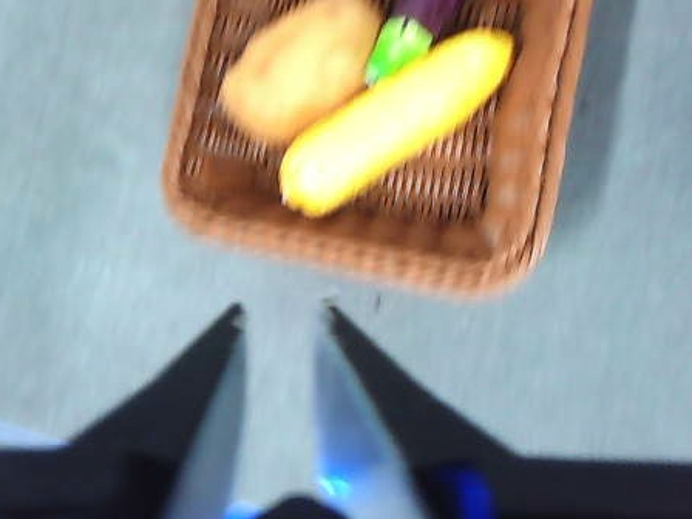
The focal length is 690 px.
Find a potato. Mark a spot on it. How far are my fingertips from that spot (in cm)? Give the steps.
Where the fingertips would meet: at (297, 350), depth ≈ 12.3 cm
Potato: at (301, 65), depth ≈ 33.5 cm
Ahead = object depth − fingertip depth = 33.5 − 12.3 = 21.2 cm
Right of the fingertips ≈ 0.4 cm
Down from the fingertips ≈ -8.6 cm
Straight-line distance = √(ahead² + right² + down²) = √(21.2² + 0.4² + (-8.6)²) = 22.9 cm
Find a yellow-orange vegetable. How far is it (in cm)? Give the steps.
Position in the image: (428, 99)
Edges: (283, 194), (512, 41)
Size in the image = √((512 − 283)² + (194 − 41)²) = 275 px
Physical size ≈ 13.5 cm
Distance from the camera = focal length × physical size / size in the image = 690 × 13.5 / 275 = 33.9 cm
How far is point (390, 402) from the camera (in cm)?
9.1
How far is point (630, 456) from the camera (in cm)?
33.2
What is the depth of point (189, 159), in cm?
36.2
